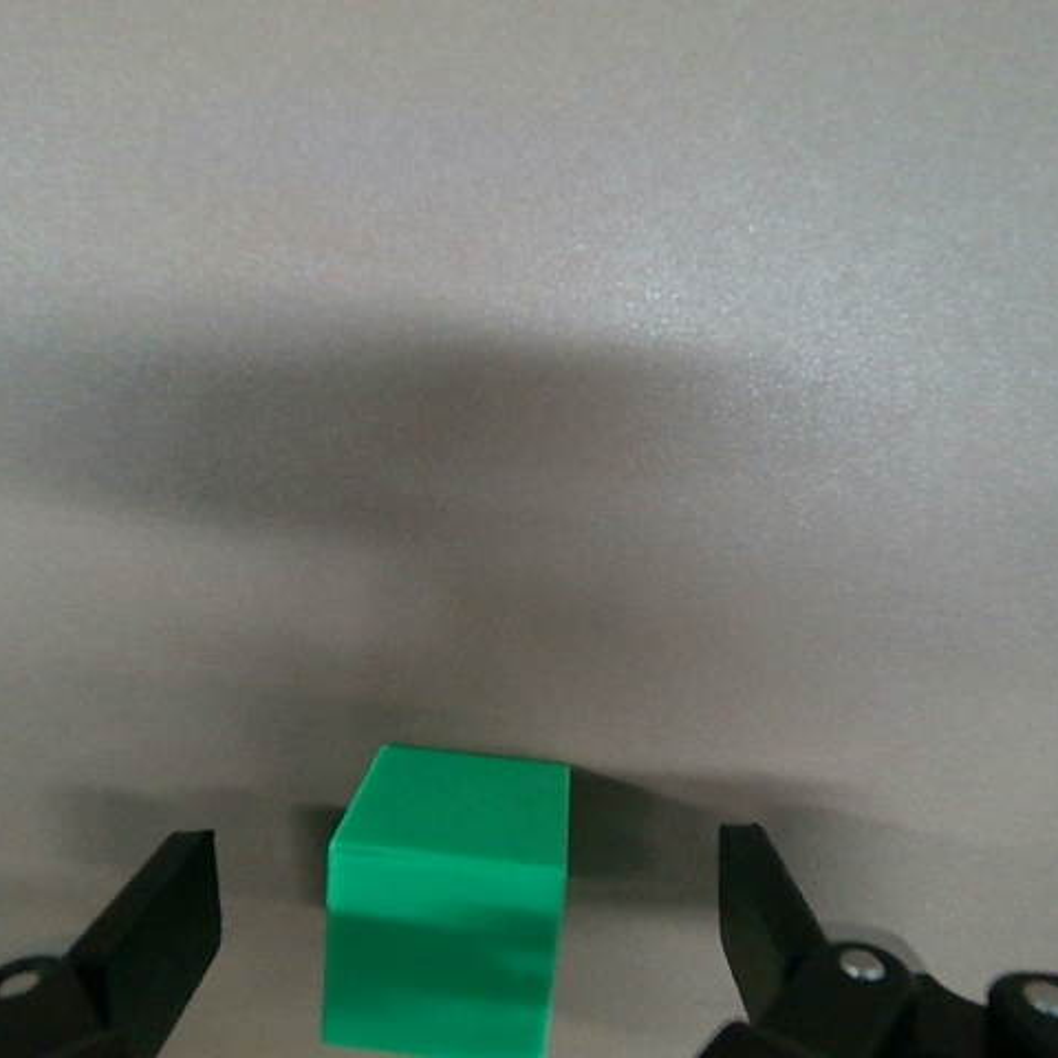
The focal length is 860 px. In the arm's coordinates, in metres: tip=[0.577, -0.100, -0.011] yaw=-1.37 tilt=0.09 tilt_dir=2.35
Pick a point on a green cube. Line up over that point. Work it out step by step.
Green cube: at (448, 922)
Where the gripper would land: (469, 842)
Offset right in the image ≈ 0.003 m
Offset up in the image ≈ 0.010 m (measured in the arm's xy plane; from this camera angle, the point appears below the landing spot)
Image right, in the arm's axes = (cos(yaw), sin(yaw)) = (cos(-1.37), sin(-1.37)) = (0.199, -0.980)
Image up, in the arm's axes = (-sin(yaw), cos(yaw)) = (0.980, 0.199)
Move = offset right × image right + offset up × image up = 0.003 × (0.199, -0.980) + 0.010 × (0.980, 0.199) = (0.010, -0.001) m
Target = tip + move = (0.577, -0.100) + (0.010, -0.001) = (0.587, -0.101) m
Length of the move = √(0.010² + (-0.001)²) = 0.010 m
Already lined up (within 0.02 m)? 0.010 < 0.02, so yes
